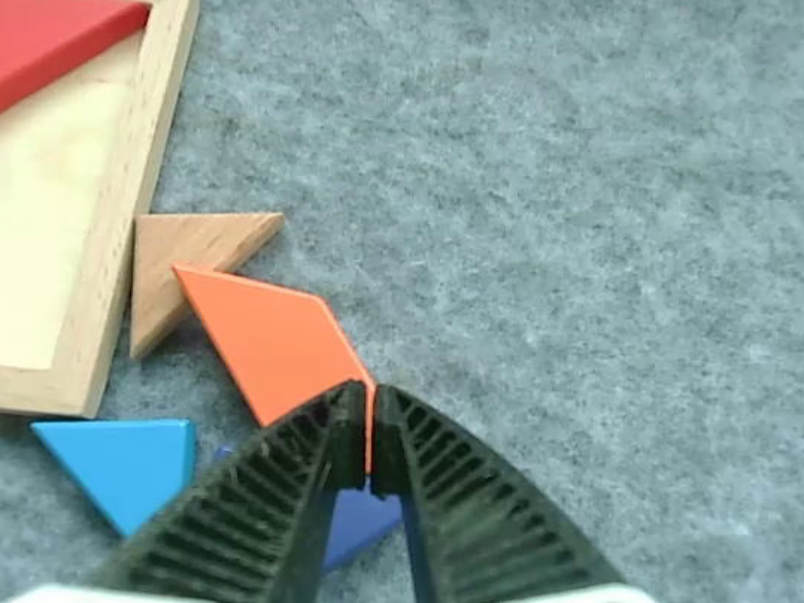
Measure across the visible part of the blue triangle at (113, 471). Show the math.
Physical size ~ 2.1 cm
Edge pixels: (113, 422), (114, 526)
Size in pixels = sqrt((114 - 113)**2 + (526 - 422)**2) = 104 px
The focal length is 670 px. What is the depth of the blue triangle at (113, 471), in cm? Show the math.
Distance = focal length * physical size / size in pixels = 670 * 2.1 / 104 = 13.5 cm
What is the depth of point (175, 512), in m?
0.090
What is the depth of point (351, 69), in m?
0.193
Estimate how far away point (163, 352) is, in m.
0.160
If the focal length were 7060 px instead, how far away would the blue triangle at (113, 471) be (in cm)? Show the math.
Distance = focal length * physical size / size in pixels = 7060 * 2.1 / 104 = 142.6 cm
